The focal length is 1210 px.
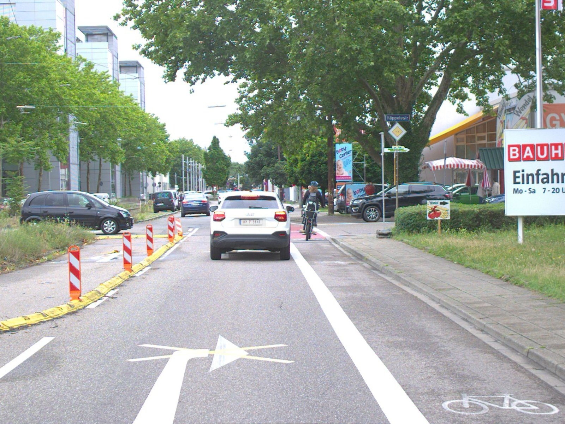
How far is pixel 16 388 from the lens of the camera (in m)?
9.47

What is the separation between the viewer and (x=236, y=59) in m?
54.1

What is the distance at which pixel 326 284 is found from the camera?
1945cm

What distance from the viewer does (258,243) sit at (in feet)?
84.8

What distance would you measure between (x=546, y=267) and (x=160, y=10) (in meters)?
36.8

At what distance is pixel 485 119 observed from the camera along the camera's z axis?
71.7m

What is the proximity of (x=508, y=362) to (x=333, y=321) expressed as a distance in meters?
3.56

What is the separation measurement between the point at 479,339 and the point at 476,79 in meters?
52.2

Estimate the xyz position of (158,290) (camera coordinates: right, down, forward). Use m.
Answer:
(-1.89, 1.19, 18.46)

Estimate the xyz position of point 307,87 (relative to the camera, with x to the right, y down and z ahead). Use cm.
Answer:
(125, -616, 6021)

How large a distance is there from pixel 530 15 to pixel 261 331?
139 feet

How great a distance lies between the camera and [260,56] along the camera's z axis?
51.7 meters

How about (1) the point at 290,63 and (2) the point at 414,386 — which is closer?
(2) the point at 414,386

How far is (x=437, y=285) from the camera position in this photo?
1836cm

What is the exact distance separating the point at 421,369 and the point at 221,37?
44742 mm

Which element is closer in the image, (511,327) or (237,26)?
(511,327)

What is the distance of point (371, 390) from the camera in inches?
370

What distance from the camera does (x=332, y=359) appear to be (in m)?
11.0

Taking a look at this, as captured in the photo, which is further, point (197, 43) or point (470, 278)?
point (197, 43)

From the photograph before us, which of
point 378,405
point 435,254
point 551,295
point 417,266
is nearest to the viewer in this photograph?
point 378,405

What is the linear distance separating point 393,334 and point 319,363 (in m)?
2.27

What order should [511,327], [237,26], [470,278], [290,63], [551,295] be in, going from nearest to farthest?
[511,327], [551,295], [470,278], [237,26], [290,63]

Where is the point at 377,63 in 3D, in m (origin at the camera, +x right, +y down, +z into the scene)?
(3.67, -5.69, 46.76)
